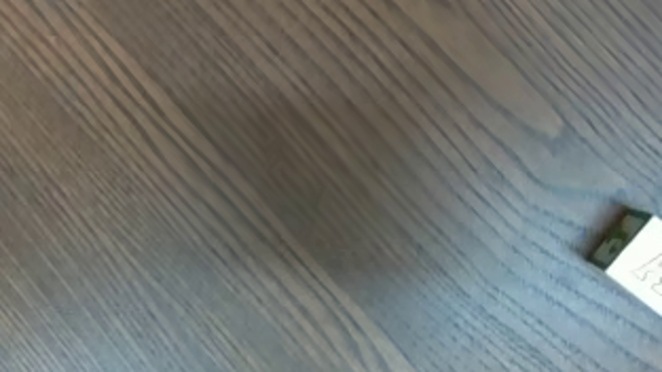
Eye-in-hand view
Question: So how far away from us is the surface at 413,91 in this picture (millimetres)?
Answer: Maybe 311 mm.

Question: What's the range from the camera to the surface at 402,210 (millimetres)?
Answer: I'd say 314 mm.

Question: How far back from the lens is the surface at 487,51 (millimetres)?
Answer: Looks like 308 mm.

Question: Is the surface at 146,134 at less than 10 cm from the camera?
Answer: no

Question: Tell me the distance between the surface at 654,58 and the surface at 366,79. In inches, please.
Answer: roughly 4.8 in

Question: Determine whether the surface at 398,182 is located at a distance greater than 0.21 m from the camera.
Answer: yes

